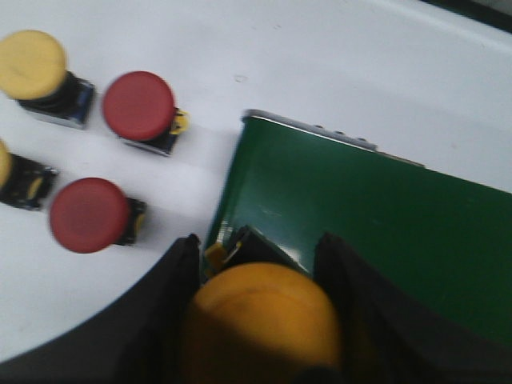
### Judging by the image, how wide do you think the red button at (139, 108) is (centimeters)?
3.7 centimeters

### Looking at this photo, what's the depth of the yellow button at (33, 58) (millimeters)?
205 millimeters

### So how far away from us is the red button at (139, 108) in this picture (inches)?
8.2 inches

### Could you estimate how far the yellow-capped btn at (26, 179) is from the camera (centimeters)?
23.0 centimeters

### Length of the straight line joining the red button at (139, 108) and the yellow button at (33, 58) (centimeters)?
5.9 centimeters

